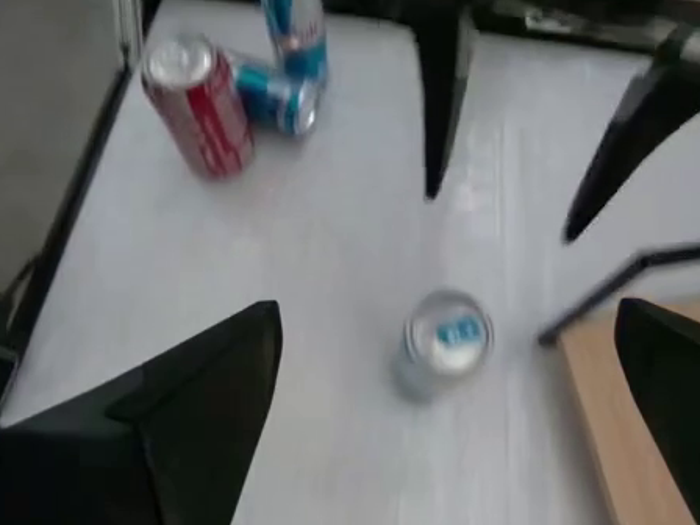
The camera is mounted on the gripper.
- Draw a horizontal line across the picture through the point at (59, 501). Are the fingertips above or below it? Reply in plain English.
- In the picture, the fingertips are above the point at (59, 501).
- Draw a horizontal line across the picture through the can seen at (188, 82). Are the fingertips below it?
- Yes.
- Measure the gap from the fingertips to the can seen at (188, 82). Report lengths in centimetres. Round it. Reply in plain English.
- Straight-line range from the fingertips to the can seen at (188, 82): 33 centimetres.
